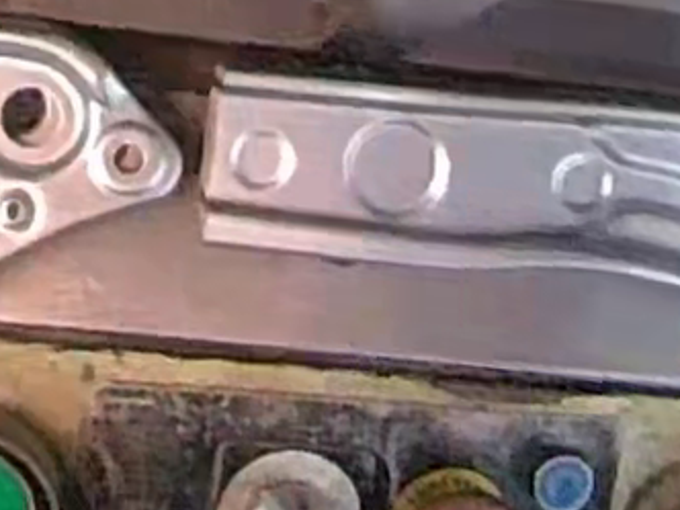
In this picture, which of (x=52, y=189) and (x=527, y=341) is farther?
(x=527, y=341)

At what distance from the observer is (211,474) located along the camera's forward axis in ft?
2.106

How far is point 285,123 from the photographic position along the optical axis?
1.904 ft

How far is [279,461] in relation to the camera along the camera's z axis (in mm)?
642

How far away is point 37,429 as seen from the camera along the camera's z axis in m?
0.622

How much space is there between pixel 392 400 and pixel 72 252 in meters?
0.167

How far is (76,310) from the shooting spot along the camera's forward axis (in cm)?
61.3

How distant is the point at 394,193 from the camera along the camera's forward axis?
59.2 cm

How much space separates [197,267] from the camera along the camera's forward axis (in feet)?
2.048

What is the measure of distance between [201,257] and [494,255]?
13.3cm

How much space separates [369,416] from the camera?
2.137ft

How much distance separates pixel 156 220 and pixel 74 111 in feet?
0.259

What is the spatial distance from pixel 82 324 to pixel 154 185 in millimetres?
87

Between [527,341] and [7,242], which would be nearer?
[7,242]

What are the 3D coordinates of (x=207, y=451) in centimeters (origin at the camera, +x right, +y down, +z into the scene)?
(-6.2, 9.3, 63.9)

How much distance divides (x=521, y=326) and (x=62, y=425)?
21.9cm

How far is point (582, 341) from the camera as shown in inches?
25.48

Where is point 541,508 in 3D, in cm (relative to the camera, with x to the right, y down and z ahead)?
(9.7, 12.3, 66.8)

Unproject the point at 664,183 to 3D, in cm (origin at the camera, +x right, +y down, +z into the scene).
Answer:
(14.2, -3.2, 60.6)

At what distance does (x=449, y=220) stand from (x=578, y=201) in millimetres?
58

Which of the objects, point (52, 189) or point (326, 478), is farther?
point (326, 478)
